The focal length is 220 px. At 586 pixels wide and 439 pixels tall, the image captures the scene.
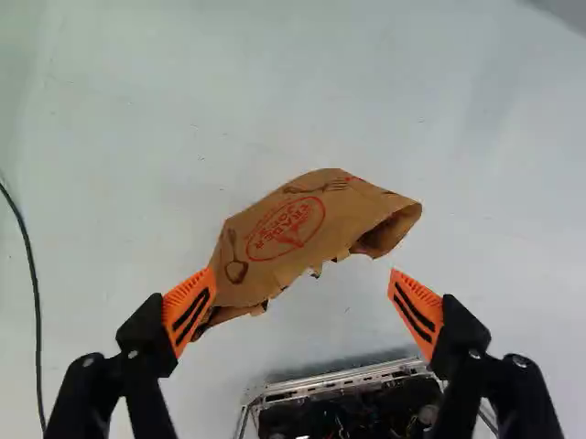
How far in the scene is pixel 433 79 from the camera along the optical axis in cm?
55.6

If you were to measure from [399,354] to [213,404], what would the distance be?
59.1 centimetres

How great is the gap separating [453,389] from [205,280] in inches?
6.20

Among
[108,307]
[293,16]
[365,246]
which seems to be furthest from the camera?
[108,307]

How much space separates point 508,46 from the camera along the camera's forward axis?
1.783 ft

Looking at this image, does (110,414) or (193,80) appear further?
(193,80)

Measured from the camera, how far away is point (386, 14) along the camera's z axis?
54.0 centimetres

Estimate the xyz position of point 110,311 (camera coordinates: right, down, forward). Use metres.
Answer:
(-0.561, 0.248, 0.633)

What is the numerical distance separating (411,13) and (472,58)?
0.643 feet

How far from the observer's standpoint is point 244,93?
0.565 m

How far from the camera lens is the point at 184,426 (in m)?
0.677

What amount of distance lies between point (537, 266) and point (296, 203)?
72.2cm

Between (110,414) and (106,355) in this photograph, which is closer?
(110,414)

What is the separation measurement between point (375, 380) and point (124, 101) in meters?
1.000

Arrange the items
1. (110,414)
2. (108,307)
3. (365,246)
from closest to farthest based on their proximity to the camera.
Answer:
(110,414)
(365,246)
(108,307)

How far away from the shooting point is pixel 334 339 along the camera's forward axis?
0.647 meters

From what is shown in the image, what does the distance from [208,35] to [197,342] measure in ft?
2.753

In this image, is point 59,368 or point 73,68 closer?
point 73,68

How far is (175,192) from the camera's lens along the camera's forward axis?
0.594 metres

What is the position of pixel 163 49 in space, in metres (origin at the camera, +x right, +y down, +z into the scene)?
(-0.356, -0.458, 0.554)

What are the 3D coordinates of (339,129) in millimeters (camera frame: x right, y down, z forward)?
(99, -256, 572)

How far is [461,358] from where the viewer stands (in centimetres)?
10.4

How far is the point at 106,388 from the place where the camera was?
103 millimetres
